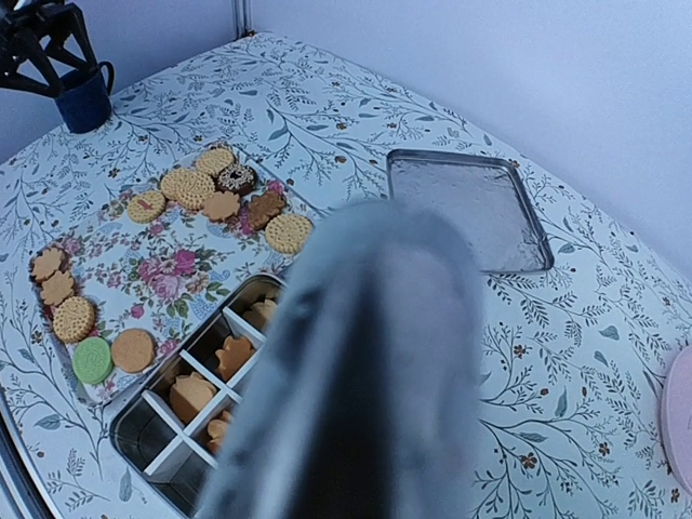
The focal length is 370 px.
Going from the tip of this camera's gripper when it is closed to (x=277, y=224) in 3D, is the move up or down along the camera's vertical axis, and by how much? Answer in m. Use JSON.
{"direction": "up", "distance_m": 0.086}

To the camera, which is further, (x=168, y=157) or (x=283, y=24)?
(x=283, y=24)

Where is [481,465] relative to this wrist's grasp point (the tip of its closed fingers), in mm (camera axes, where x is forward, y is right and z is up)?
(163, 110, -119)

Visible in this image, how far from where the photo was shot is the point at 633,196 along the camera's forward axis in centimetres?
42.2

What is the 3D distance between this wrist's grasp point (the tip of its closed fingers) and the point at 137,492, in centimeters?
24.9

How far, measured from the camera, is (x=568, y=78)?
39.7 centimetres

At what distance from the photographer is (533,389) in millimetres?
298

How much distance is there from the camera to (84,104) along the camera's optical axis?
1.402 ft

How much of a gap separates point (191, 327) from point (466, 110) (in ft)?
1.657

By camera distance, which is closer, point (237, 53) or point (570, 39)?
point (570, 39)

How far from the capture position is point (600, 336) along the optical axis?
33.3 cm

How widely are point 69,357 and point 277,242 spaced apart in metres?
0.236

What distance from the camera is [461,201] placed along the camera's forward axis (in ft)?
1.392

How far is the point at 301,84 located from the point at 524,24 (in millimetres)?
361

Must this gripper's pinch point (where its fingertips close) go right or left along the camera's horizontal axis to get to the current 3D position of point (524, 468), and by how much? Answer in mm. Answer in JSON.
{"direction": "right", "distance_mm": 151}

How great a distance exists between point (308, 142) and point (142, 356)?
1.088 ft

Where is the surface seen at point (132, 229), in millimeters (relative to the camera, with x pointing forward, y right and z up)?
(360, -238, 31)

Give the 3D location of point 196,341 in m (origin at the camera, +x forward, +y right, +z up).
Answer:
(0.256, -0.114, -0.063)

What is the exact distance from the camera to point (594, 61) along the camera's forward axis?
355 millimetres

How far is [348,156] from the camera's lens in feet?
1.507

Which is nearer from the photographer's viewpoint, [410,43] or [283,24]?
[410,43]

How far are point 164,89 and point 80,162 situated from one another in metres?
0.206

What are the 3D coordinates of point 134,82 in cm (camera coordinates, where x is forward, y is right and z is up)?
(61.1, -43.7, 35.8)

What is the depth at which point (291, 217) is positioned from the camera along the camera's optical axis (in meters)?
0.373

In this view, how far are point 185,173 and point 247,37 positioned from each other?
47.6cm

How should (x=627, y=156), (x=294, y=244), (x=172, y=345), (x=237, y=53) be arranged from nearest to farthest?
(x=172, y=345) → (x=294, y=244) → (x=627, y=156) → (x=237, y=53)

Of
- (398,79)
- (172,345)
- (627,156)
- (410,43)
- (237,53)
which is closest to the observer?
(172,345)
